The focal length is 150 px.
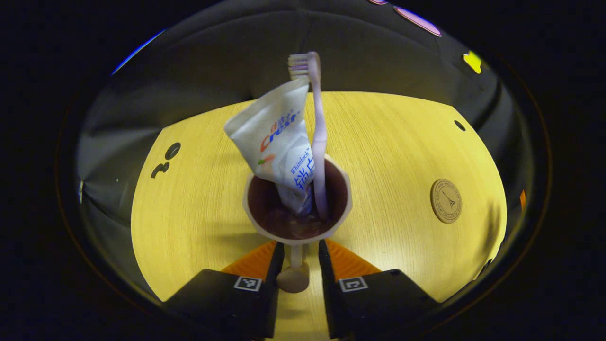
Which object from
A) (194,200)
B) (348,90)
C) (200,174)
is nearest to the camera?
(194,200)

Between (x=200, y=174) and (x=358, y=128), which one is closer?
(x=200, y=174)

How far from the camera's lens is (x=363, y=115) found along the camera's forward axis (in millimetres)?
274

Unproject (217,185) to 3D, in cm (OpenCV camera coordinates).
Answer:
(-13.4, 2.1, 20.9)

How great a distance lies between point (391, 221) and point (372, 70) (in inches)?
13.39

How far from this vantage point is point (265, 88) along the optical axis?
0.911 ft

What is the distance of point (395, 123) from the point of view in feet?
0.862

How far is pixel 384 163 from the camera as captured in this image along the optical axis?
0.709 feet

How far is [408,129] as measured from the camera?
0.254 m

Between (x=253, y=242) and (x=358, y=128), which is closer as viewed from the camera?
(x=253, y=242)

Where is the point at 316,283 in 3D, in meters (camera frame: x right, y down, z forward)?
(0.016, 0.151, 0.136)

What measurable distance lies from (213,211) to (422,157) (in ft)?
1.204

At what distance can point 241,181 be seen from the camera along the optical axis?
0.211m

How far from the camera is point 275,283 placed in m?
0.074

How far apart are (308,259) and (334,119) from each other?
267 millimetres

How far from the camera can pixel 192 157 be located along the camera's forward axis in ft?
0.793

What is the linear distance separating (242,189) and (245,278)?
0.517ft

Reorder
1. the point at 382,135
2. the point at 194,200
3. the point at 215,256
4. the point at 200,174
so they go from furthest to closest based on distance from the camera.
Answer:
the point at 382,135 → the point at 200,174 → the point at 194,200 → the point at 215,256

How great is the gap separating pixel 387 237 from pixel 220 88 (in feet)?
1.405

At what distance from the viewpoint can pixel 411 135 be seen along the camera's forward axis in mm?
245

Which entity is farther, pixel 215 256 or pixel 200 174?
pixel 200 174

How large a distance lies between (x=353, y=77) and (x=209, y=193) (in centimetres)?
38.6

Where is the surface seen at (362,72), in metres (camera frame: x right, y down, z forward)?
(0.131, -0.253, 0.242)
